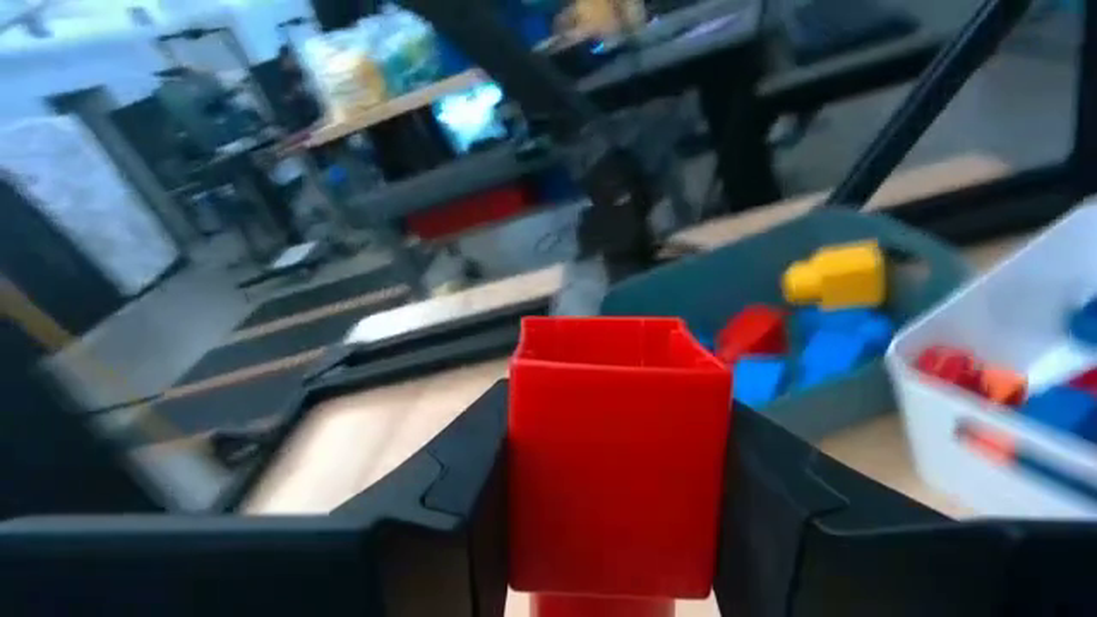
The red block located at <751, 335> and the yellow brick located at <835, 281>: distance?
That's roughly 64 millimeters.
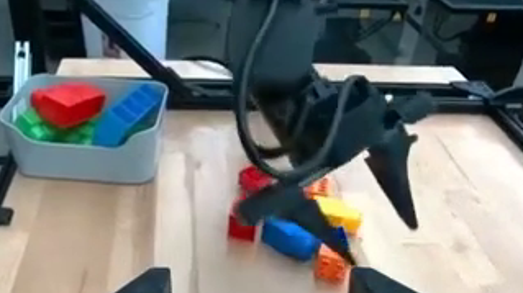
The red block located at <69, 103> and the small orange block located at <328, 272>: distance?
That's roughly 369 millimeters.
